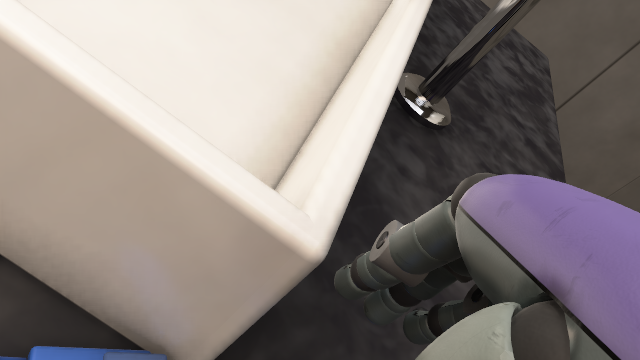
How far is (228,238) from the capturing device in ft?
0.58

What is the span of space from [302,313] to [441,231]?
17.6 cm

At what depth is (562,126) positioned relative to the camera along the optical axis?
170.5 cm

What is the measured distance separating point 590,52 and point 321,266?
60.09 inches

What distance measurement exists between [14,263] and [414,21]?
26.7 cm

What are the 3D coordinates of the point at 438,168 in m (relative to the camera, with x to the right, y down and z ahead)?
(0.109, -0.011, 0.485)

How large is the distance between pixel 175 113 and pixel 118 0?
0.320 ft

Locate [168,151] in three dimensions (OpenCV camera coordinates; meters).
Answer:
(-0.047, -0.009, 0.164)

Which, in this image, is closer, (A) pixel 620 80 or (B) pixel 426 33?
(B) pixel 426 33

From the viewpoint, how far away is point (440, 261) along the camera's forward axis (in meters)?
0.15

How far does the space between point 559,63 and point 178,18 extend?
4.912ft

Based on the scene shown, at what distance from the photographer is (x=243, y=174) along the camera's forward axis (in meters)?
0.17

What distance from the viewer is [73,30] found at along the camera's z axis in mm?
308

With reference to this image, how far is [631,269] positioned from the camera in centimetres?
7.1

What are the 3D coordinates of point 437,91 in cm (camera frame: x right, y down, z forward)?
(11.4, -8.6, 51.3)

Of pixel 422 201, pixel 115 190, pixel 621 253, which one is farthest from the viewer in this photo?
pixel 422 201

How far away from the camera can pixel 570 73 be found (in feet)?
5.27

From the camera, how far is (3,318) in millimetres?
212

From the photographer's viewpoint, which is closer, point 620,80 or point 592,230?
point 592,230

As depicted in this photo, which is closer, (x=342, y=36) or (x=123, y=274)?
(x=123, y=274)

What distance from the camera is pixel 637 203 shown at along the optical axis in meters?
1.78

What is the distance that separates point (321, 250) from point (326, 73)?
0.959 feet

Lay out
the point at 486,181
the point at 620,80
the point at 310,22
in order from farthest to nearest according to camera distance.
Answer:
1. the point at 620,80
2. the point at 310,22
3. the point at 486,181
